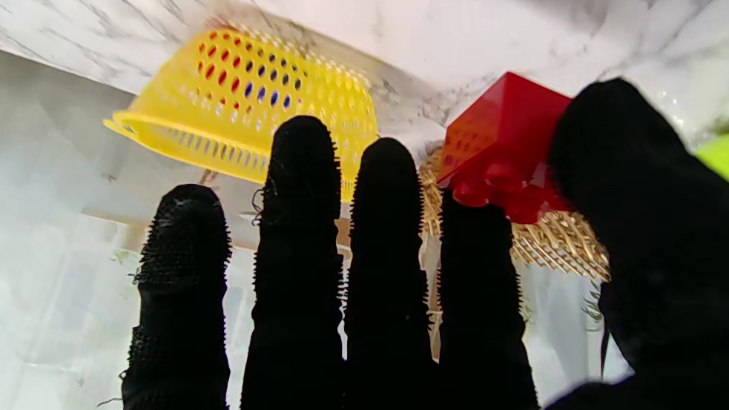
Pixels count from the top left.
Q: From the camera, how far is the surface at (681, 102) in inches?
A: 7.5
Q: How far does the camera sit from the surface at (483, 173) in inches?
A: 3.8
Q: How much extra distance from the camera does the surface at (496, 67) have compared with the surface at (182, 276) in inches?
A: 4.2
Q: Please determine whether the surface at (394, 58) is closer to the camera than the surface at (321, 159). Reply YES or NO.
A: NO
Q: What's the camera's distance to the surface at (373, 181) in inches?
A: 4.2
